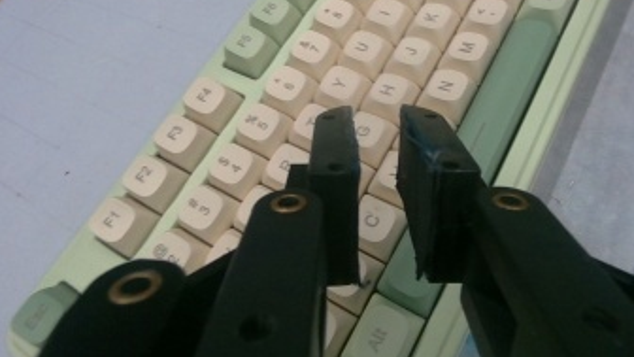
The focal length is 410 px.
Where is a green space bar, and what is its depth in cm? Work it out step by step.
Pixel: (495, 114)
Edge pixels: (481, 84), (527, 105)
Apparent size = √((527 − 481)² + (105 − 84)²) = 51 px
Actual size ≈ 1.8 cm
Depth = focal length × actual size ÷ apparent size = 410 × 1.8 ÷ 51 = 14.5 cm
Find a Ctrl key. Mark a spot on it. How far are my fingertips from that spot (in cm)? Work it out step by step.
Where the fingertips would meet: at (373, 150), depth ≈ 10.8 cm
Ctrl key: at (385, 333), depth ≈ 11.9 cm
Ahead = object depth − fingertip depth = 11.9 − 10.8 = 1.1 cm
Right of the fingertips ≈ 0.4 cm
Down from the fingertips ≈ 5.3 cm
Total distance = √(ahead² + right² + down²) = √(1.1² + 0.4² + 5.3²) = 5.4 cm
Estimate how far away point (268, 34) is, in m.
0.175
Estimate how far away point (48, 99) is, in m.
0.240
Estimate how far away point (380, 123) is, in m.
0.147
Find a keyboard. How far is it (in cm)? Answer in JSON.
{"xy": [448, 27], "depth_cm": 16.2}
